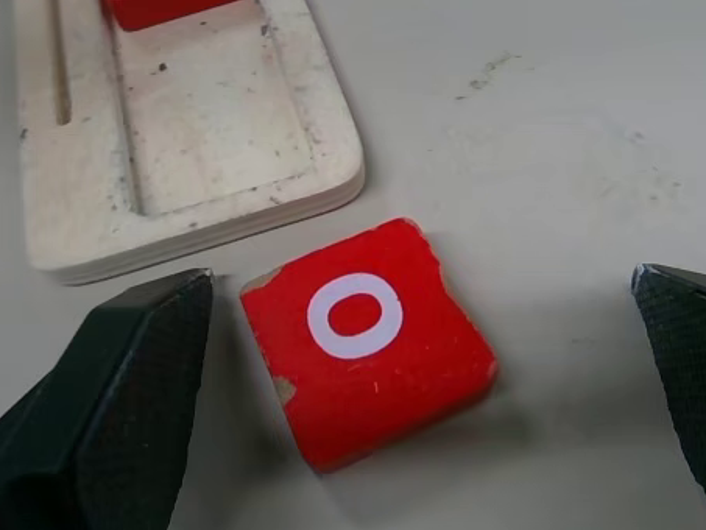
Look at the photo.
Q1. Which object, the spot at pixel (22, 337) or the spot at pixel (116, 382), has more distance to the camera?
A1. the spot at pixel (22, 337)

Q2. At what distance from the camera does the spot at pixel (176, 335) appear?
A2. 3.2 inches

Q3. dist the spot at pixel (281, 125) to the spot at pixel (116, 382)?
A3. 2.6 inches

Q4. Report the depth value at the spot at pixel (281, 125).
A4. 4.7 inches

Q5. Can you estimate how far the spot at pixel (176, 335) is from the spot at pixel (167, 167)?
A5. 1.8 inches

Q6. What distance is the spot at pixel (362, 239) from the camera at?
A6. 3.9 inches

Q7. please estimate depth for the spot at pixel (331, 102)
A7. 4.5 inches

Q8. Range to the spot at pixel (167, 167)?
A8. 4.6 inches

